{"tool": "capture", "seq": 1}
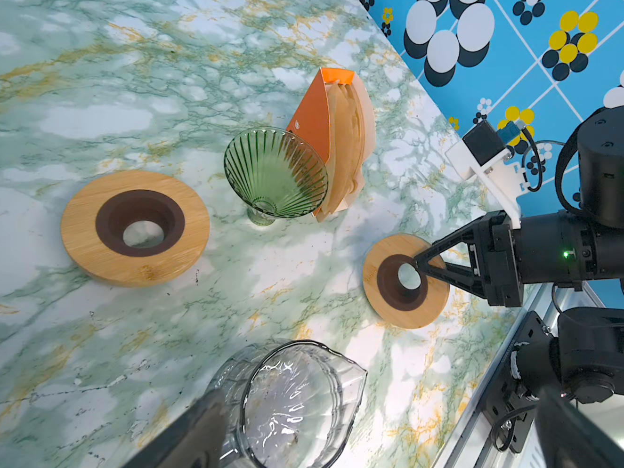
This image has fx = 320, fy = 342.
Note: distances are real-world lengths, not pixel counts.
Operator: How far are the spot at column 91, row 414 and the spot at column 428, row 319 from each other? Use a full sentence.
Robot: Going straight from the spot at column 91, row 414 to the spot at column 428, row 319 covers 283mm.
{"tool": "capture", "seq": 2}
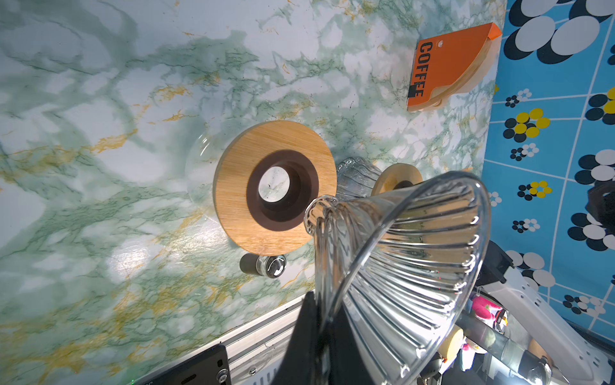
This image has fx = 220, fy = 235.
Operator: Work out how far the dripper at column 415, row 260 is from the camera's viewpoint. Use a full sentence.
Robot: The depth of the dripper at column 415, row 260 is 130mm.
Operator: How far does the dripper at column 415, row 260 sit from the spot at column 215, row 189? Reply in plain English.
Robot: Straight-line distance, the spot at column 215, row 189 to the dripper at column 415, row 260: 133mm.
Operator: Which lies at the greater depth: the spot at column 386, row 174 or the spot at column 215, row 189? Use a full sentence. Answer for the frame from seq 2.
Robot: Of the spot at column 386, row 174 and the spot at column 215, row 189, the one sitting further away is the spot at column 386, row 174.
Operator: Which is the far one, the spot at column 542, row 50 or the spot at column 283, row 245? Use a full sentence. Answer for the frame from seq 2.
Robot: Between the spot at column 542, row 50 and the spot at column 283, row 245, the greater distance from the camera belongs to the spot at column 542, row 50.
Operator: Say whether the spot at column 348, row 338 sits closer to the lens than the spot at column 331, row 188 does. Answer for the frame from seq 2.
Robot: yes
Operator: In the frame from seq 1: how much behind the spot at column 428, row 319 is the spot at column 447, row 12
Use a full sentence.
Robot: Measured from the camera, the spot at column 447, row 12 sits behind the spot at column 428, row 319 by 270mm.
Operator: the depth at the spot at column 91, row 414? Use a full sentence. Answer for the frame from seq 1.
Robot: Looking through the camera, the spot at column 91, row 414 is about 264mm away.
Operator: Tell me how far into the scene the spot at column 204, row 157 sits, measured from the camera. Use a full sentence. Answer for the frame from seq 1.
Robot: In camera coordinates, the spot at column 204, row 157 has a depth of 383mm.
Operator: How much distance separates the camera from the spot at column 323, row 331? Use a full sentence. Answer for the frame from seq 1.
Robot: The spot at column 323, row 331 is at a depth of 340mm.
